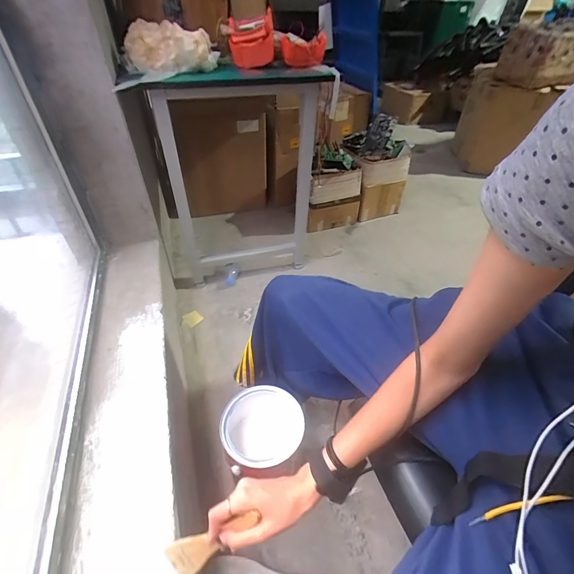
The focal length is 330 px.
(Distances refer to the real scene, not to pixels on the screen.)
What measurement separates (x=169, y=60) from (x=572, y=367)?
1.045m

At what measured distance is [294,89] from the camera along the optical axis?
108.9cm

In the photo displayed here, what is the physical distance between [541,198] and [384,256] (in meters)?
1.278

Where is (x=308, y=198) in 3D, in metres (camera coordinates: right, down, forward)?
(0.093, -0.380, 1.401)

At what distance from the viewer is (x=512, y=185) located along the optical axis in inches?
8.82

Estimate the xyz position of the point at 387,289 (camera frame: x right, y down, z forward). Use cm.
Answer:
(43.2, 1.0, 139.6)

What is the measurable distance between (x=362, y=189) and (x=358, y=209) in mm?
107

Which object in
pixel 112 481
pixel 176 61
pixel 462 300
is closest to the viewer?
pixel 462 300

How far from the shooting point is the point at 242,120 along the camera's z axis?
1.400 meters

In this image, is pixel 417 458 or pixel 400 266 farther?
pixel 400 266

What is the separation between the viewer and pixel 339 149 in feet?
5.126

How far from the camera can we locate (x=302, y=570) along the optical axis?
0.705m

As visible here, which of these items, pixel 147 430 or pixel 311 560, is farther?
pixel 311 560

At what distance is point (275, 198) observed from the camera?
1.767 metres

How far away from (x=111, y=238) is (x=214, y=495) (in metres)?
0.773

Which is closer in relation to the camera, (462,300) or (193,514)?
(462,300)

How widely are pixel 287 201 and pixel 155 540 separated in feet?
5.258

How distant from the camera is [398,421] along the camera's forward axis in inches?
15.23

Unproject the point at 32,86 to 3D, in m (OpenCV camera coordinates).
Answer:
(-0.585, -0.459, 0.746)

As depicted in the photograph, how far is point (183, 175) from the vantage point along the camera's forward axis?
4.830 ft

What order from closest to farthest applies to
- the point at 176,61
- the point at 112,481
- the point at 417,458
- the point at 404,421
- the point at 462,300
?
the point at 462,300
the point at 404,421
the point at 417,458
the point at 112,481
the point at 176,61

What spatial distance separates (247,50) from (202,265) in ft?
2.389

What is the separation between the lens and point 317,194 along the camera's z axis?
1484 millimetres
